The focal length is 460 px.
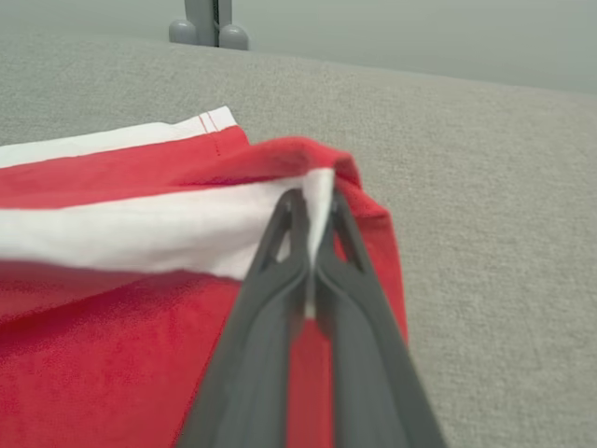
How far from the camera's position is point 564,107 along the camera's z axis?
32.3 cm

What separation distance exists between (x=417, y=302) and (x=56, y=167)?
0.594 ft

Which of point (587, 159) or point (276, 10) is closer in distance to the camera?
point (587, 159)

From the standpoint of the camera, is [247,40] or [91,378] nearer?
[91,378]

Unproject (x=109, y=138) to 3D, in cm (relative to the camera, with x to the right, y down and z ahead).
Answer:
(-10.1, -4.6, 24.5)

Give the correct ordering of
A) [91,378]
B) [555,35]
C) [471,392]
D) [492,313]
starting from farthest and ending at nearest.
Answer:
[555,35], [492,313], [471,392], [91,378]

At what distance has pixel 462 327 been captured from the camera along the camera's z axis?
18.7cm

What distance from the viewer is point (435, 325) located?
18.7 centimetres

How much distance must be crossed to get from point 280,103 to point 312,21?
0.37 m

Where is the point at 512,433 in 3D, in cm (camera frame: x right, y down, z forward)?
(7.5, 7.3, 16.3)

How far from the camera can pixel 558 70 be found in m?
0.59

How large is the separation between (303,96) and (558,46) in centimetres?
46.5

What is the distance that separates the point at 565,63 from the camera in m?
0.59

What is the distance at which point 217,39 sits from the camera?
65.1 cm

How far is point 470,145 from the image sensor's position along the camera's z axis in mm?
273

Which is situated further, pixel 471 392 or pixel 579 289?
pixel 579 289

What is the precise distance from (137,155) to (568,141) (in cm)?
26.6

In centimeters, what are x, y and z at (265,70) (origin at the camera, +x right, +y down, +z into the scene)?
(-2.4, -11.2, 32.5)

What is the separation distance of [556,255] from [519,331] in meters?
0.05

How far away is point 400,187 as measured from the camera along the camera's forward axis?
0.789ft

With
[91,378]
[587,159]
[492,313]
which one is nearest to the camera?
[91,378]

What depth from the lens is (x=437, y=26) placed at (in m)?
0.58

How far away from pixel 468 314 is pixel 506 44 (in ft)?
1.71
